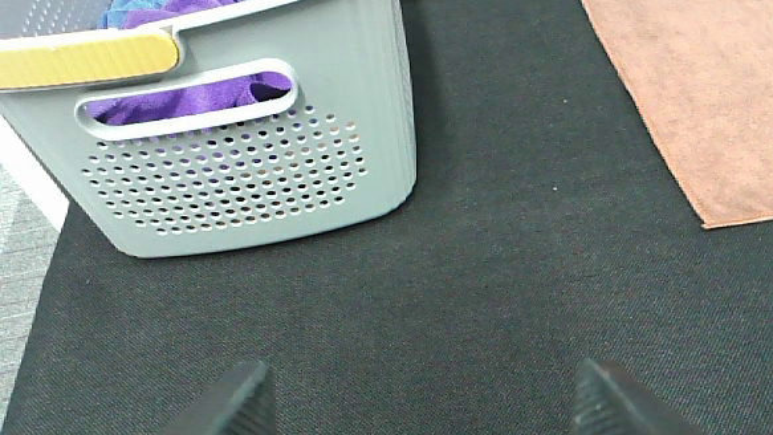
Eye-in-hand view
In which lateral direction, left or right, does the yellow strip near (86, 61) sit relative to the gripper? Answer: left
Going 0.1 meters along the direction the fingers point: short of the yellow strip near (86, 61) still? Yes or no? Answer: yes
